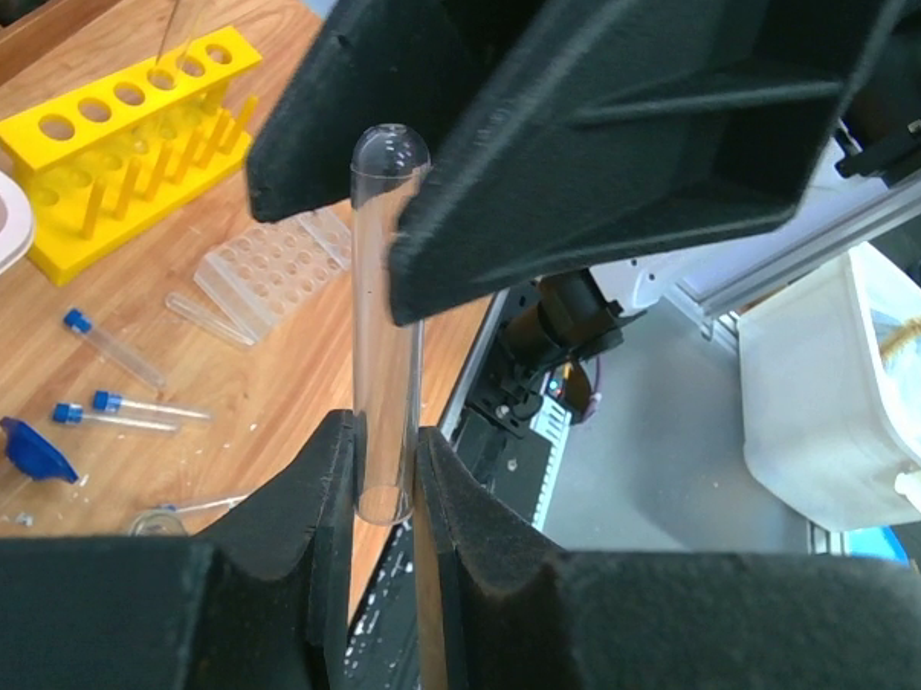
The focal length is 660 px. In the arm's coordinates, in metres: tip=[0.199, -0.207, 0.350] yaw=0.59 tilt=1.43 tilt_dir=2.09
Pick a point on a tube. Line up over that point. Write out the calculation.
Tube: at (391, 154)
Spot straight below the gripper: (384, 430)
Offset right in the image ≈ -0.031 m
Offset up in the image ≈ 0.013 m
Image right, in the arm's axes = (cos(yaw), sin(yaw)) = (cos(0.59), sin(0.59)) = (0.831, 0.556)
Image up, in the arm's axes = (-sin(yaw), cos(yaw)) = (-0.556, 0.831)
Move = offset right * image right + offset up * image up = -0.031 * (0.831, 0.556) + 0.013 * (-0.556, 0.831) = (-0.033, -0.006) m
Goal = tip + move = (0.199, -0.207) + (-0.033, -0.006) = (0.166, -0.213) m
Distance to move = sqrt((-0.033)^2 + (-0.006)^2) = 0.034 m
Lined up before moving (within 0.02 m)? 0.034 >= 0.02, so no
